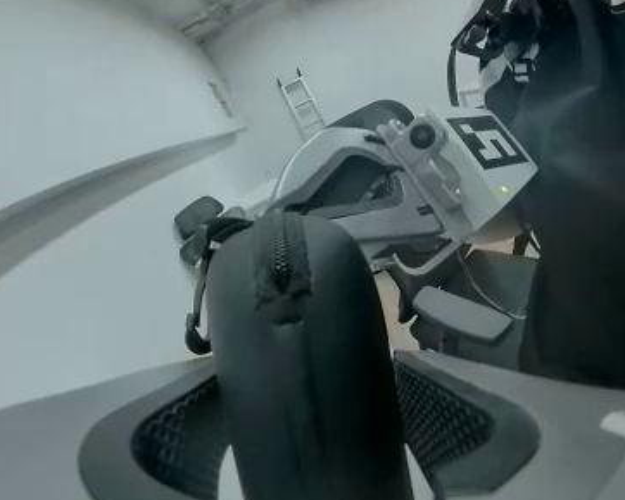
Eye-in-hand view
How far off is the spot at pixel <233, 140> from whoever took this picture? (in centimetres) 306.4 centimetres.
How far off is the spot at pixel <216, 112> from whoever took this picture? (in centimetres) 260.8 centimetres.
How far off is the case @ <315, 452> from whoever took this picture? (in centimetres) 7.5 centimetres.
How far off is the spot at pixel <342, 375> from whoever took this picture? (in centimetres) 8.2 centimetres.
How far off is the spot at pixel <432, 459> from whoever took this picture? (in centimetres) 7.7 centimetres.
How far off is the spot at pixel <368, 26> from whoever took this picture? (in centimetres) 274.3 centimetres.
